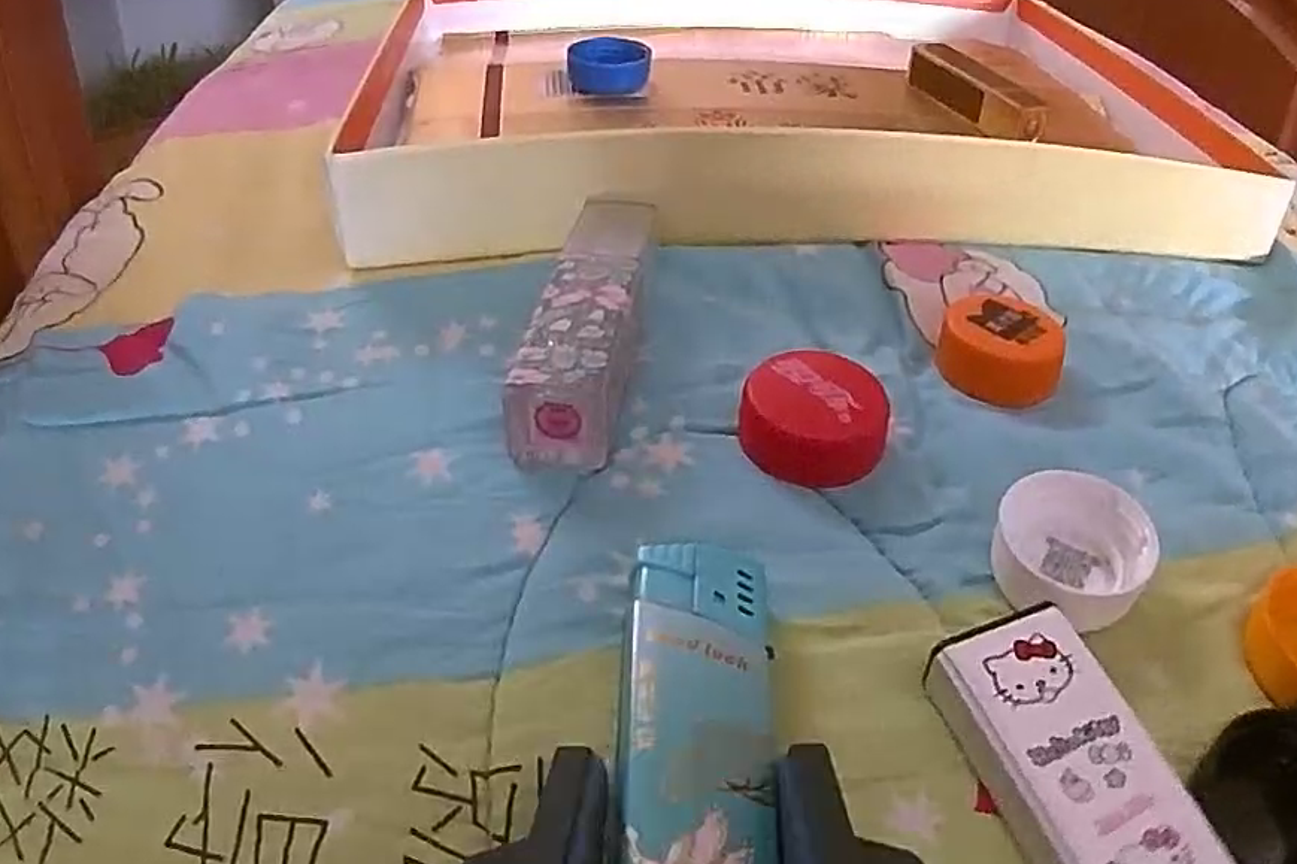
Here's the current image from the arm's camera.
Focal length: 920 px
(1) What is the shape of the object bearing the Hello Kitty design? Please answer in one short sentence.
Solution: It is an elongated rectangular box.
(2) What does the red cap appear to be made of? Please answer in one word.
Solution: Plastic
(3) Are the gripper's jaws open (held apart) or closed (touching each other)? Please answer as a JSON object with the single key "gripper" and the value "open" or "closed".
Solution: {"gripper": "open"}
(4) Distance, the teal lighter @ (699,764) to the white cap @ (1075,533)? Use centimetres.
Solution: Around 8.4 centimeters
